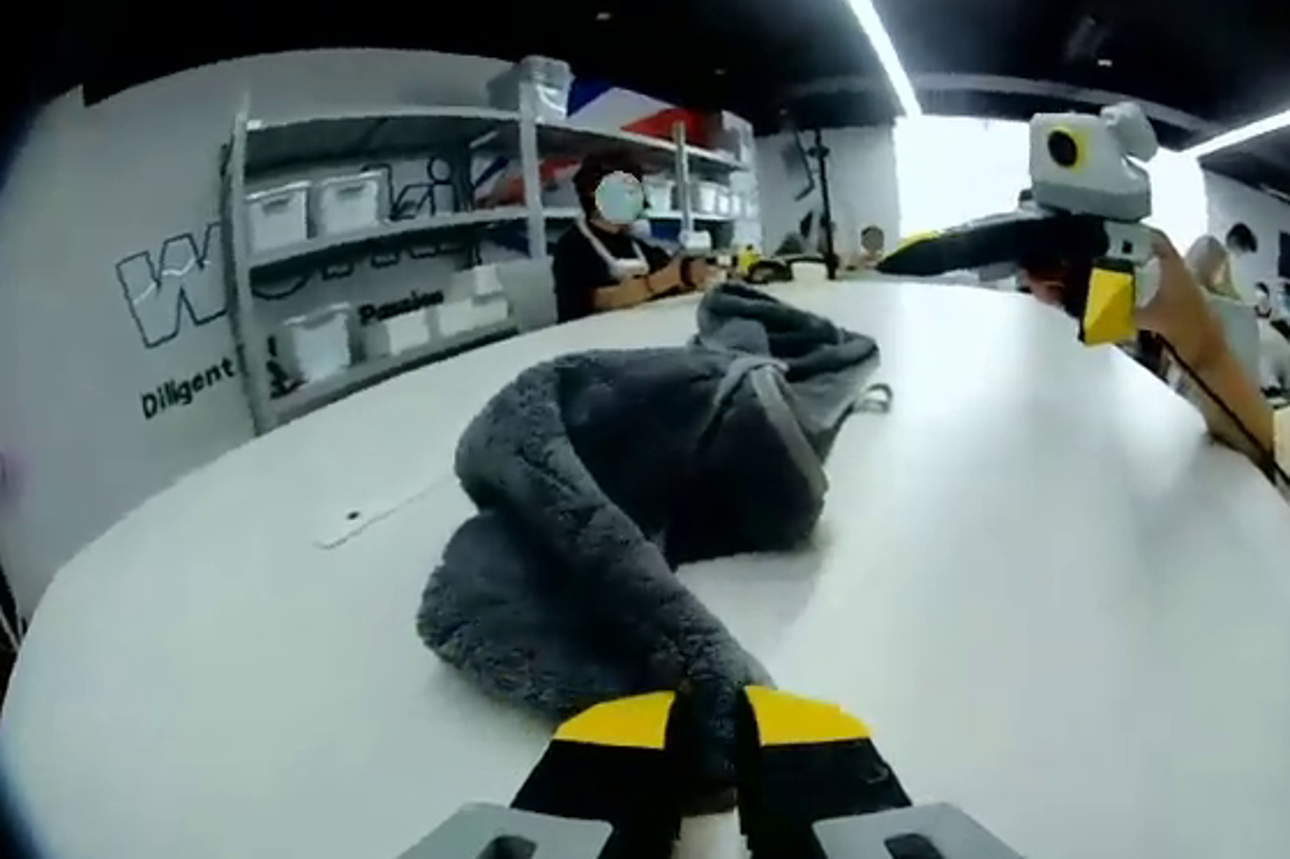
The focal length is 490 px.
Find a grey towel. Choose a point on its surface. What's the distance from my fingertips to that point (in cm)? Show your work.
Where the fingertips would meet: pixel (695, 665), depth ≈ 12.4 cm
Grey towel: pixel (617, 467), depth ≈ 18.2 cm
Ahead = object depth - fingertip depth = 18.2 - 12.4 = 5.8 cm
Right of the fingertips ≈ -3.1 cm
Down from the fingertips ≈ -5.4 cm
Total distance = √(ahead² + right² + down²) = √(5.8² + (-3.1)² + (-5.4)²) = 8.5 cm
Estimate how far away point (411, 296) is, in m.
2.213
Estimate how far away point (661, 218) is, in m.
3.191
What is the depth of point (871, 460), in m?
0.264
